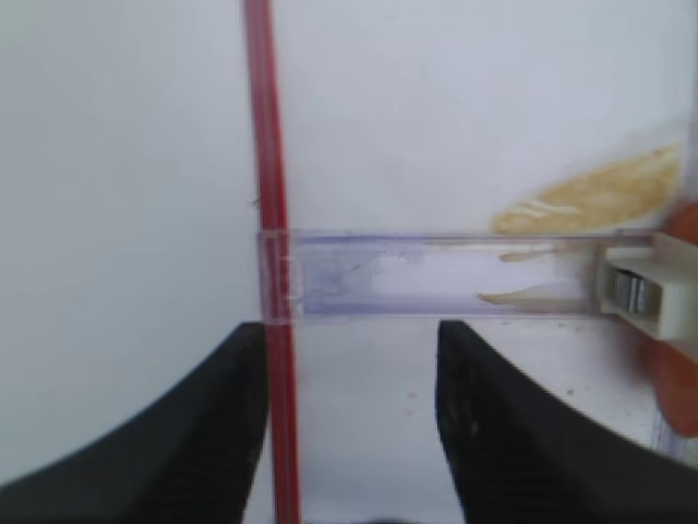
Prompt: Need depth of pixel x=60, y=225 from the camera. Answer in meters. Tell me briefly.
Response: Pixel x=60, y=225 sits 0.214 m from the camera.

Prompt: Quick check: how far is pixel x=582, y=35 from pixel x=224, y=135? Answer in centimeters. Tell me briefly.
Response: Pixel x=582, y=35 and pixel x=224, y=135 sit about 13.9 cm from each other.

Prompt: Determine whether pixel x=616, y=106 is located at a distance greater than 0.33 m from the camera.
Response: no

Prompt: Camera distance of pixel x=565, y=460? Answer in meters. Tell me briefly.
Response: Pixel x=565, y=460 is at a depth of 0.065 m.

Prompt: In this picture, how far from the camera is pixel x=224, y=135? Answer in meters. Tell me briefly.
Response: Pixel x=224, y=135 sits 0.206 m from the camera.

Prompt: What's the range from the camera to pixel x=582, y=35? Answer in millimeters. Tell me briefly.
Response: Pixel x=582, y=35 has a depth from the camera of 198 mm.

